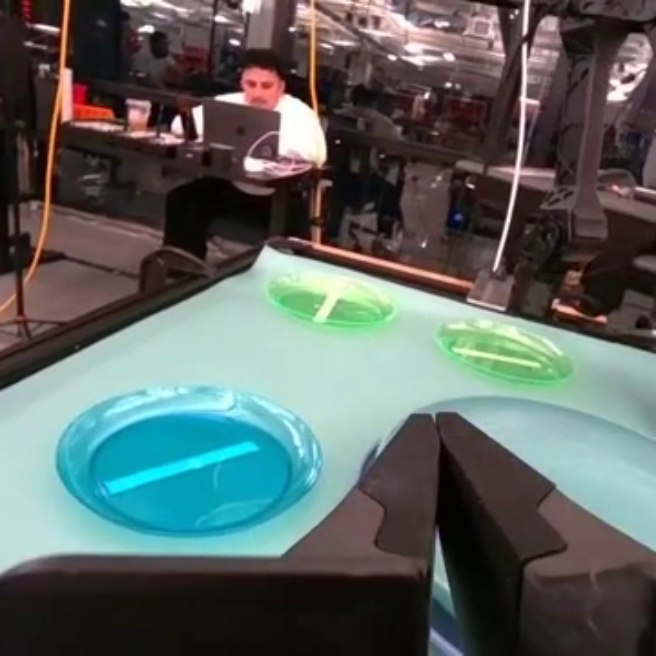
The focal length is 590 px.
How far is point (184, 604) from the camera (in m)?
0.035
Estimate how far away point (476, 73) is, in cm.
330.8
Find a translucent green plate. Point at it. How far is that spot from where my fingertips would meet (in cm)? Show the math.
Where the fingertips would meet: at (429, 436), depth ≈ 11.0 cm
Translucent green plate: at (509, 354), depth ≈ 63.5 cm
Forward = object depth - fingertip depth = 63.5 - 11.0 = 52.5 cm
Right of the fingertips ≈ 13.4 cm
Down from the fingertips ≈ 0.3 cm
Total distance = √(forward² + right² + down²) = √(52.5² + 13.4² + 0.3²) = 54.2 cm
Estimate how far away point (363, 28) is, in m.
3.318
